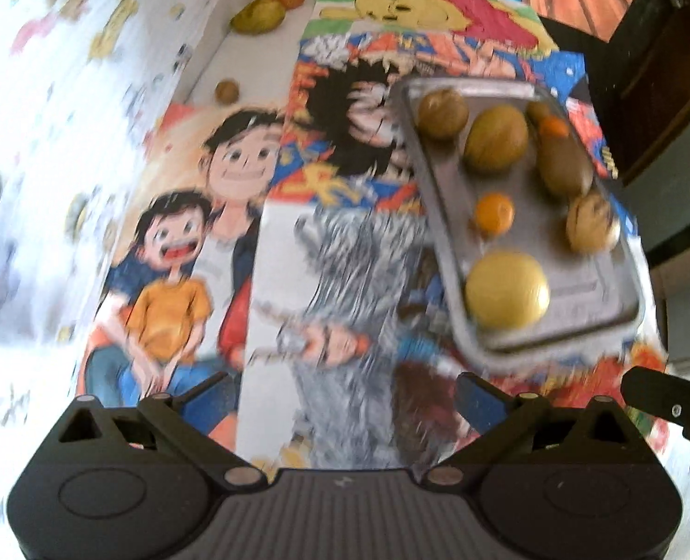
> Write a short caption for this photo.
A gripper reaches over a surface covered in cartoon pictures, with a metal tray of assorted fruit on the right.
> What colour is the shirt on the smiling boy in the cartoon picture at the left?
Orange-yellow
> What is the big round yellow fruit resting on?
It is resting on the grey metal tray.
> Is the distance from the camera to the lemon near (506,290) greater than the distance to point (346,508)?
yes
> Less than 20 inches from the camera: is that where point (93,152) is?
yes
